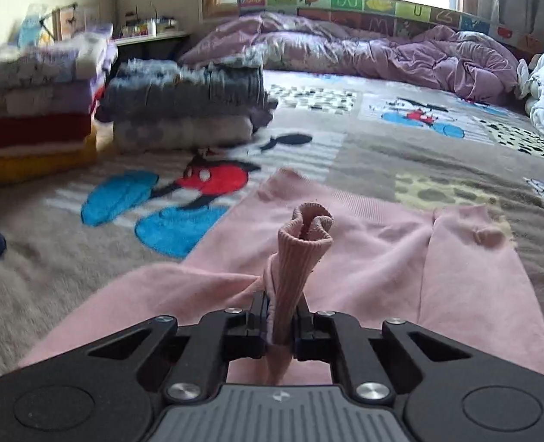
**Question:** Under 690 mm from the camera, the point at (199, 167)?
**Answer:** yes

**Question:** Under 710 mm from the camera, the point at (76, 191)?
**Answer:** yes

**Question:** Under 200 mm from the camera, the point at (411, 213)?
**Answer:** no

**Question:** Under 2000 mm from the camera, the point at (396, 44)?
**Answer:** yes

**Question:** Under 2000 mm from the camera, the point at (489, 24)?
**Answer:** yes

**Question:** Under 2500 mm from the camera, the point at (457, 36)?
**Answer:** yes

